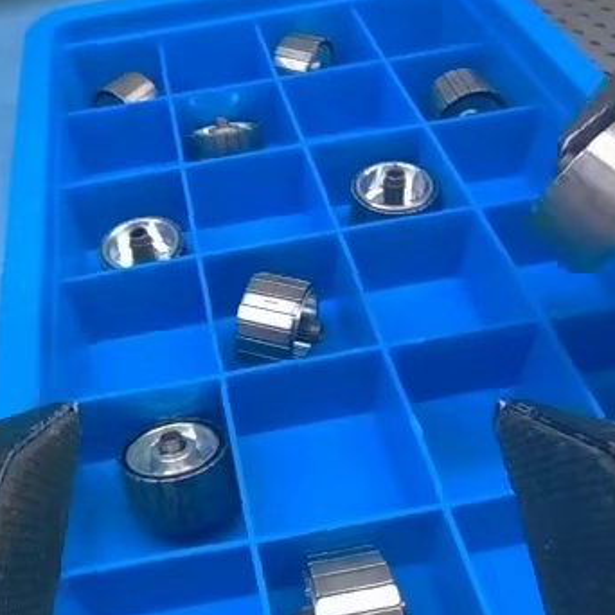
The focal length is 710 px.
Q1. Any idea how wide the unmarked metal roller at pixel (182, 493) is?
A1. My estimate is 1.3 in.

